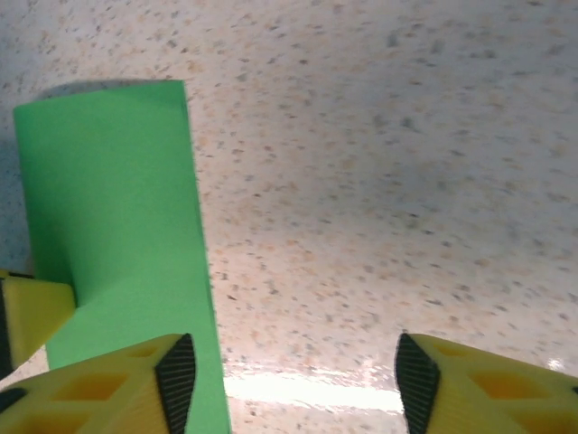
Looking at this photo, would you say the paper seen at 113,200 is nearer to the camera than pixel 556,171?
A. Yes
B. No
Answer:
B
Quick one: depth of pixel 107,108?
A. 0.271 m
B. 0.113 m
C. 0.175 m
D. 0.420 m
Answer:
C
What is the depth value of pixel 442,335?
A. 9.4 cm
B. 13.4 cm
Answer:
B
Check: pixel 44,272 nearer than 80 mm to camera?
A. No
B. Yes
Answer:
A
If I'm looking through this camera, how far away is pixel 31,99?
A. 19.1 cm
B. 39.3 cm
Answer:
A
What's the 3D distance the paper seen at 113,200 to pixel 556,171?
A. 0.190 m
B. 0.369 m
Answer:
A
